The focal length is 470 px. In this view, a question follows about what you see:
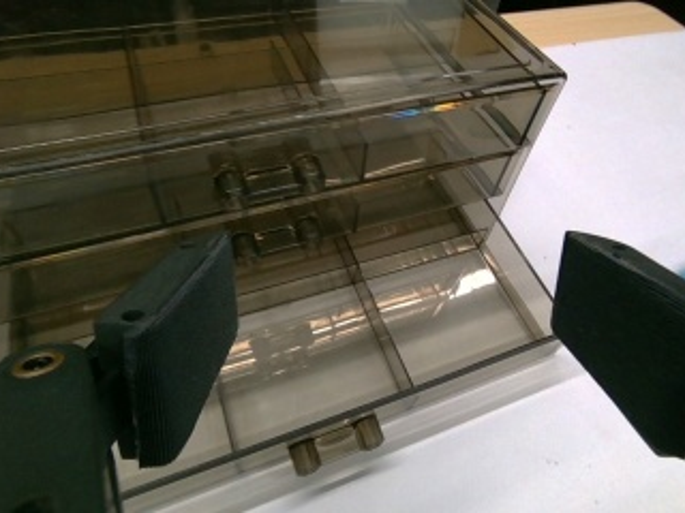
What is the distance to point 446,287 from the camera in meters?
0.23

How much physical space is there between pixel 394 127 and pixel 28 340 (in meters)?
0.17

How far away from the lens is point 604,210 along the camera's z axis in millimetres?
275

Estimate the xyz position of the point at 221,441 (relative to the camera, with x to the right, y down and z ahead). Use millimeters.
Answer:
(-48, 74, 186)

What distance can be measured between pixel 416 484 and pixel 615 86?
13.55 inches

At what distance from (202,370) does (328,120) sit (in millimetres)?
93

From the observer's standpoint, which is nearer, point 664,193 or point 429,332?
point 429,332

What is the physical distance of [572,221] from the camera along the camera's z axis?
0.27 m

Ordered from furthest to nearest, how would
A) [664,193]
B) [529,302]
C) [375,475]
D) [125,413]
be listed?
[664,193]
[529,302]
[375,475]
[125,413]

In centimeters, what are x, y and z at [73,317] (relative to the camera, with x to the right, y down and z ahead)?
(-11.4, 2.6, 20.2)

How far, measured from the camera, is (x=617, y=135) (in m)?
0.32

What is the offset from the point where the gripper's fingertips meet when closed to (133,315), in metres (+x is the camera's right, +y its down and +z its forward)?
(-0.048, 0.002, -0.039)

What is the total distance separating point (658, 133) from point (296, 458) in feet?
1.10

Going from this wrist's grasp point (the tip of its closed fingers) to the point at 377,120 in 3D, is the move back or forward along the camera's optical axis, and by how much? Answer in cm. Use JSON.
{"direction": "forward", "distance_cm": 4.5}

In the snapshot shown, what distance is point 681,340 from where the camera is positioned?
71 mm

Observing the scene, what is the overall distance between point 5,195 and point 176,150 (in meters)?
0.05

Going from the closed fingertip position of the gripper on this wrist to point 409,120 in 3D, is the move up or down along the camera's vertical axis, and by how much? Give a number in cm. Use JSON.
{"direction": "up", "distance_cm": 5.5}

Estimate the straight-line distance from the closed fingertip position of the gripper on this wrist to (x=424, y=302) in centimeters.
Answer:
12.0

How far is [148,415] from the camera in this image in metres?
0.07

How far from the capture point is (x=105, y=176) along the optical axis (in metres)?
0.14

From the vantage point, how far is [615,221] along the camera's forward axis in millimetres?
271

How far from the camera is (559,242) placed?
0.26 m

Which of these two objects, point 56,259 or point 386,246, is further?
point 386,246

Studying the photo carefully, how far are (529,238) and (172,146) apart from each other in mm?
199

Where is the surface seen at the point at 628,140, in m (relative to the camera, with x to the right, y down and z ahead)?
(0.204, -0.083, 0.319)

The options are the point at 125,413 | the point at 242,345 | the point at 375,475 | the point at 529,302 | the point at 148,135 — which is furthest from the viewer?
the point at 529,302

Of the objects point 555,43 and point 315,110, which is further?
point 555,43
